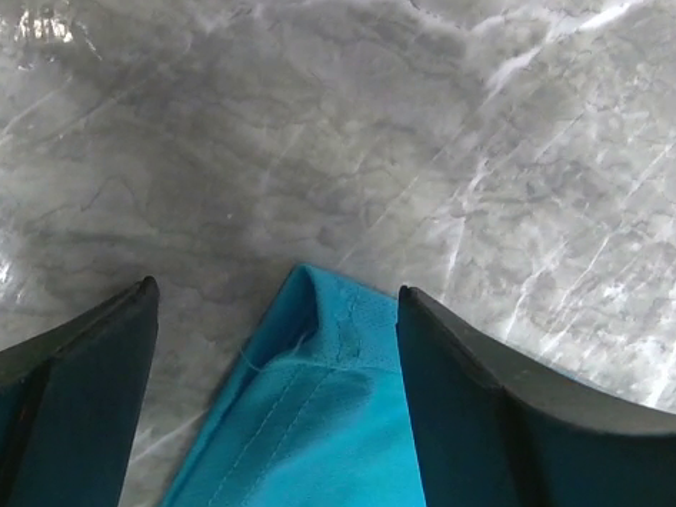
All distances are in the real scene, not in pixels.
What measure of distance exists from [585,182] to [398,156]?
0.243 feet

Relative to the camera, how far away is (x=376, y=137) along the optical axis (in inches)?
6.40

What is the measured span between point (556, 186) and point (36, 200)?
0.160m

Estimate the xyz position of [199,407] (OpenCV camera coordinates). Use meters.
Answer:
(-0.041, 0.046, 0.166)

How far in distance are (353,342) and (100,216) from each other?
83mm

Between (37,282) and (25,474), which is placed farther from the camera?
(37,282)

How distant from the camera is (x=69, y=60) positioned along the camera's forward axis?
126 millimetres

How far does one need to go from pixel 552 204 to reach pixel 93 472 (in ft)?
0.527

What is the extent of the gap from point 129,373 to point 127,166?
5.2 cm

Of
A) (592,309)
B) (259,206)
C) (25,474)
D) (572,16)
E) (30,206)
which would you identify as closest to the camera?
(25,474)

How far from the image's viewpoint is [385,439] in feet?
0.636

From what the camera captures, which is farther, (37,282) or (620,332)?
(620,332)

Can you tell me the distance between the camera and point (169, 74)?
13.6 cm

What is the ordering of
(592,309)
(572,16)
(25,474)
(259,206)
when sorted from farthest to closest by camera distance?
(592,309) → (572,16) → (259,206) → (25,474)

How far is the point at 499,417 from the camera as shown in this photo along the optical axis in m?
0.077

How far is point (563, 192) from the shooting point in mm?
195

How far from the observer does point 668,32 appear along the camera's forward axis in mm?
192

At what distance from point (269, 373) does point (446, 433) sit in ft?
0.250

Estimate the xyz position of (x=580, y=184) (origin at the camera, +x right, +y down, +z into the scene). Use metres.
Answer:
(0.083, -0.024, 0.197)

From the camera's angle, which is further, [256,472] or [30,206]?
[256,472]

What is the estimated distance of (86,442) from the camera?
100mm

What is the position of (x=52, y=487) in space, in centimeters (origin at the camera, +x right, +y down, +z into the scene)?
(-4.6, 3.7, 8.7)

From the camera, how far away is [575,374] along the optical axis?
0.224m
